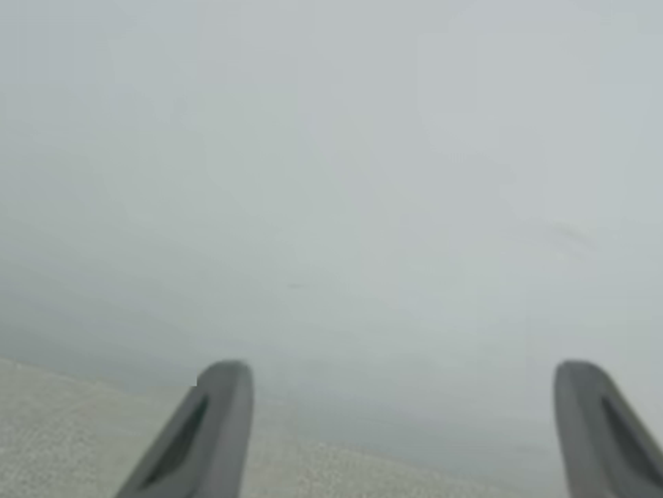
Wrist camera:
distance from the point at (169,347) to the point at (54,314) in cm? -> My estimate is 9 cm.
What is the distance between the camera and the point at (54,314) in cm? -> The camera is 61 cm from the point at (54,314).
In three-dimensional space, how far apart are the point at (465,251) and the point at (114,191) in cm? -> My estimate is 24 cm.
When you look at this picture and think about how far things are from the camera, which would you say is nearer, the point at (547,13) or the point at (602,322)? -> The point at (547,13).
